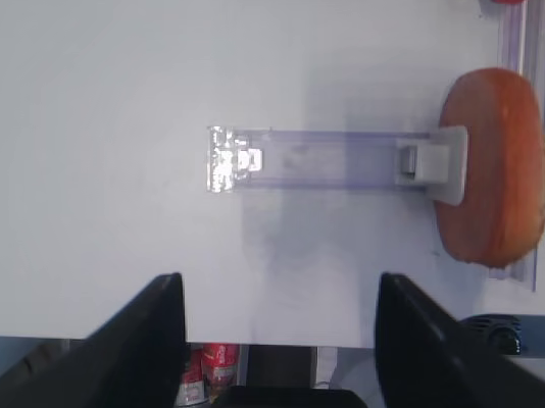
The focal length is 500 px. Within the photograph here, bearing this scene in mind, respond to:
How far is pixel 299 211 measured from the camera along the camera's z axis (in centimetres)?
29.4

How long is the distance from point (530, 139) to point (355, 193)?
11.3cm

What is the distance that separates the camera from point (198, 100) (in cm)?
28.6

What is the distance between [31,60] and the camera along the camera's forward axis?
28.5 cm

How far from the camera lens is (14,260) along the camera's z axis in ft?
0.989

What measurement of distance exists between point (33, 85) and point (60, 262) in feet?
0.342

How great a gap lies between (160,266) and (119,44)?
131 millimetres

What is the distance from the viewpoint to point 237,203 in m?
0.294

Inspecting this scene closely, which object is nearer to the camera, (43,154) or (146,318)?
(146,318)

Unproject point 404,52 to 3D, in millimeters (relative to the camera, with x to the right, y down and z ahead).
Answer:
(75, -86, 280)

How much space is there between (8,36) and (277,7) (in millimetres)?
153

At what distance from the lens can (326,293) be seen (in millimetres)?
299

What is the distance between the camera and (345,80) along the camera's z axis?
0.929ft

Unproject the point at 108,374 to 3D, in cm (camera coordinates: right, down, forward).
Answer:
(-2.4, 2.5, 7.6)

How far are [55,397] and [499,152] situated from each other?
0.597ft

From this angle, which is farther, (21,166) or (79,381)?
(21,166)

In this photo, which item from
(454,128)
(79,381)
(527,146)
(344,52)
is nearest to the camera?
(79,381)

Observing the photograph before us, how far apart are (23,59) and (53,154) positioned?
56 mm

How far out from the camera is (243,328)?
304mm

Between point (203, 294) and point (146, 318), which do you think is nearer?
point (146, 318)

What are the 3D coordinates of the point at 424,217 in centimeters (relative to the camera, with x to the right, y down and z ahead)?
(8.8, 0.8, 29.2)

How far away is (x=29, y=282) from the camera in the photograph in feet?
0.994

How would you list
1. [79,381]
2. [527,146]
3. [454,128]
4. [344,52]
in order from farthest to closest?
[344,52] → [454,128] → [527,146] → [79,381]
